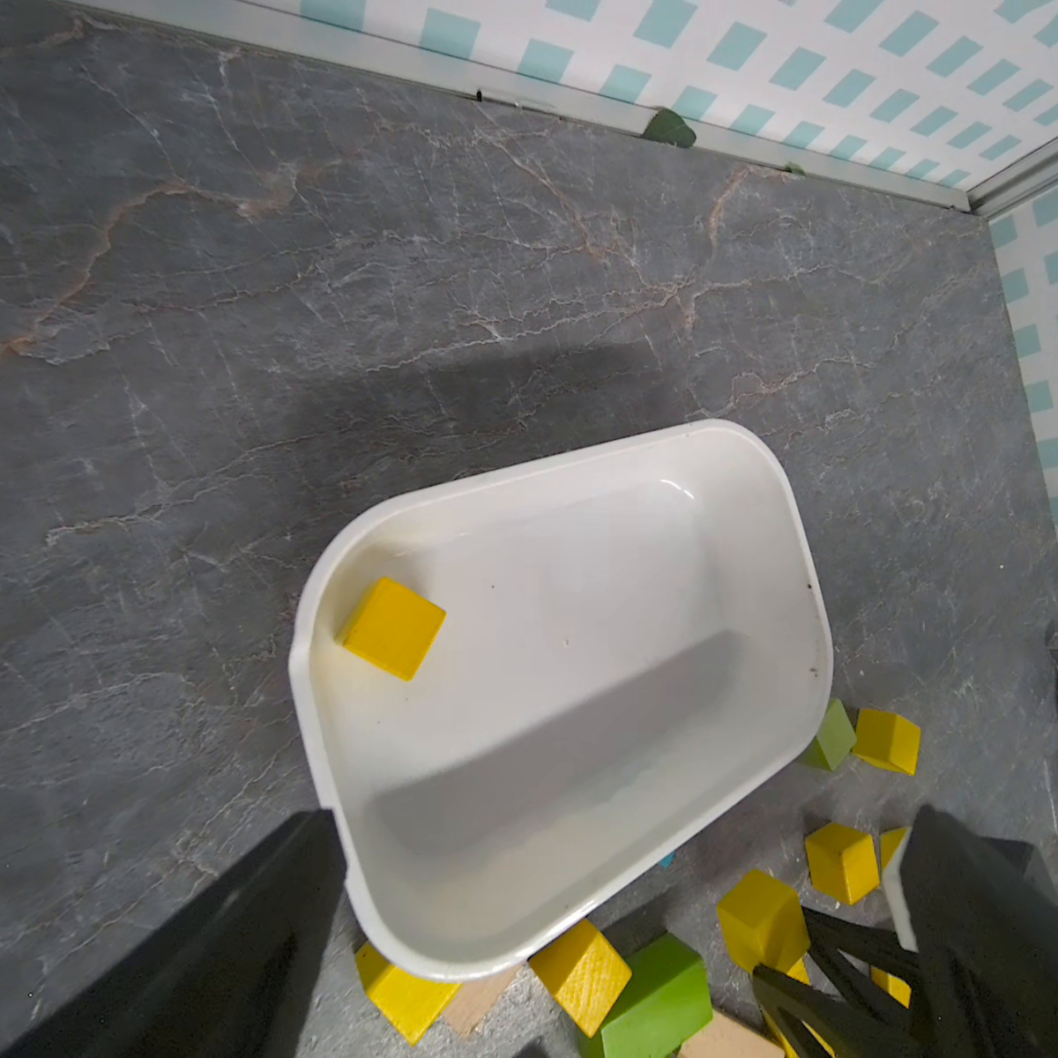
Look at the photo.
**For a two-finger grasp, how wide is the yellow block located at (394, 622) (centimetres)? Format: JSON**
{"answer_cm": 3.1}

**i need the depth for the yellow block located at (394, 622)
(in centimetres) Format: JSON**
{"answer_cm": 23.6}

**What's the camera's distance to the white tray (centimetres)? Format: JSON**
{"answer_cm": 31.8}

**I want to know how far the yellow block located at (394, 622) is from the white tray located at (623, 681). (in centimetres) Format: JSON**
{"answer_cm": 13.1}

